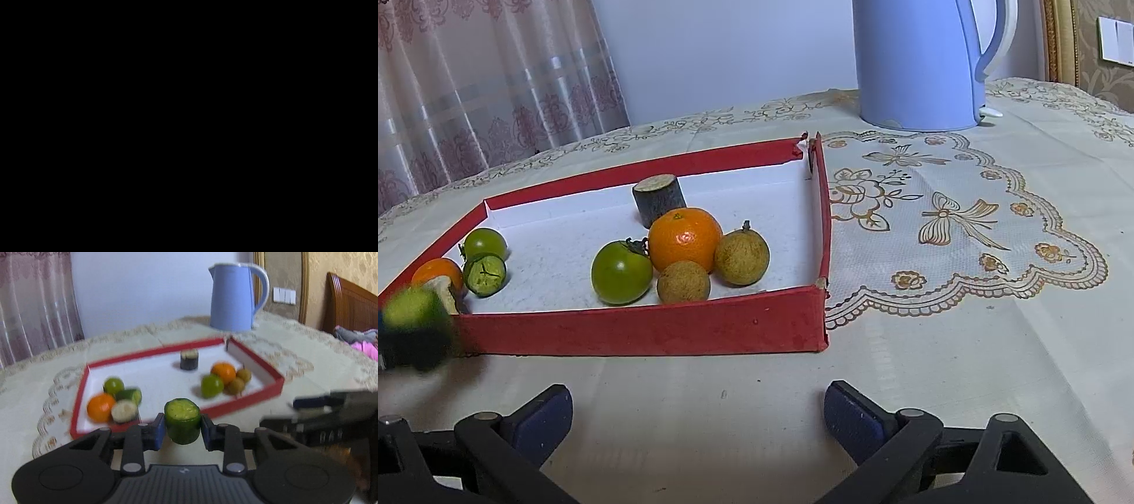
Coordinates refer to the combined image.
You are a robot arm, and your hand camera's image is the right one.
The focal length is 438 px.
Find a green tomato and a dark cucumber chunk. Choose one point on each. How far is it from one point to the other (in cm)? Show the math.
Green tomato: pixel (622, 271), depth ≈ 22.3 cm
Dark cucumber chunk: pixel (658, 199), depth ≈ 28.5 cm
Gap across the image ≈ 5.2 cm
Depth gap = 28.5 − 22.3 = 6.2 cm
Straight-line distance = √(gap across the image² + depth gap²) = √(5.2² + 6.2²) = 8.1 cm
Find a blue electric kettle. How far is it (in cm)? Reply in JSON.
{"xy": [916, 26], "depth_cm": 33.0}
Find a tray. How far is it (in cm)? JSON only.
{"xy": [644, 328], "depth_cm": 18.4}
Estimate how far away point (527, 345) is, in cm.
20.8
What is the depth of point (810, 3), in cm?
84.8
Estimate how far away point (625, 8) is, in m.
1.071
